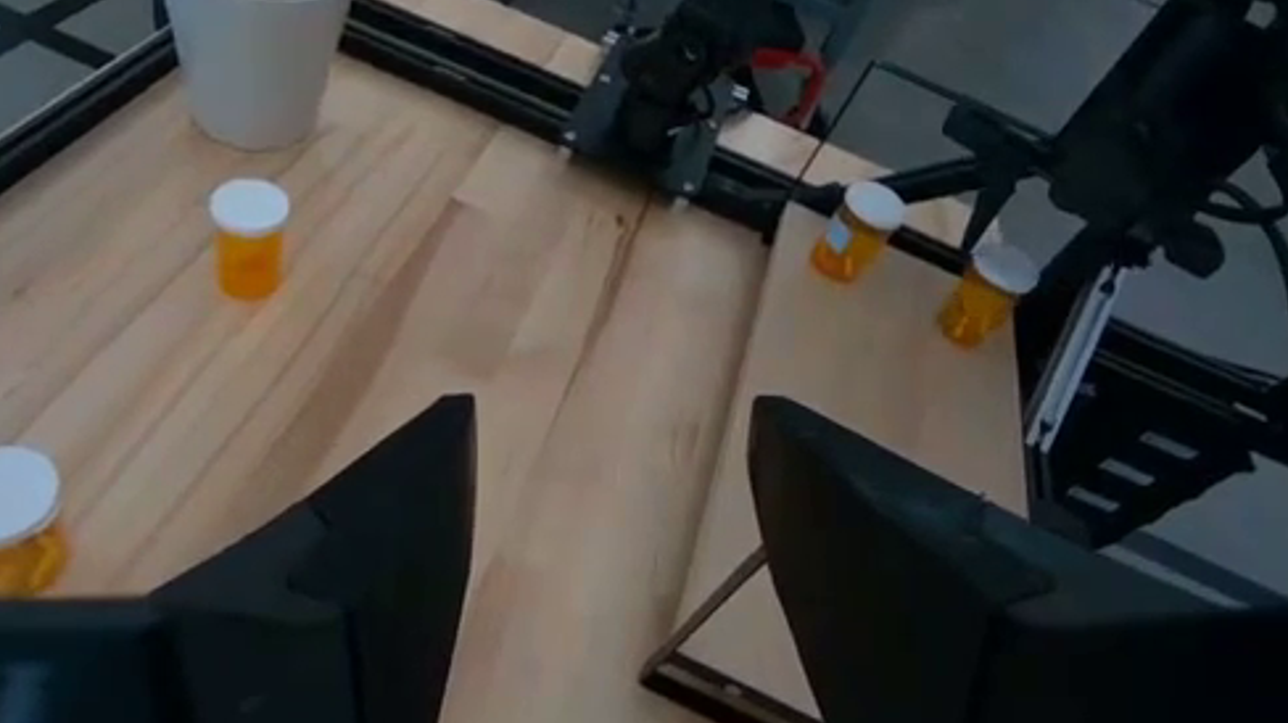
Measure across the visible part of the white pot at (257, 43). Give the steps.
Actual size ≈ 11.3 cm
Opposite edges: (172, 25), (341, 25)
Apparent size = 341 - 172 = 169 px
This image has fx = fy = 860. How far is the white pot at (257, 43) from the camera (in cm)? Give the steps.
Distance from the camera = focal length · actual size / apparent size = 860 · 11.3 / 169 = 57.5 cm
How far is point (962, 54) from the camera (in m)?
3.314
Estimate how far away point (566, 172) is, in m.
0.728
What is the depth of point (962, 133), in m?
0.569
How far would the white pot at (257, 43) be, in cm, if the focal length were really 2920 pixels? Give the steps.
Distance from the camera = focal length · actual size / apparent size = 2920 · 11.3 / 169 = 195.2 cm
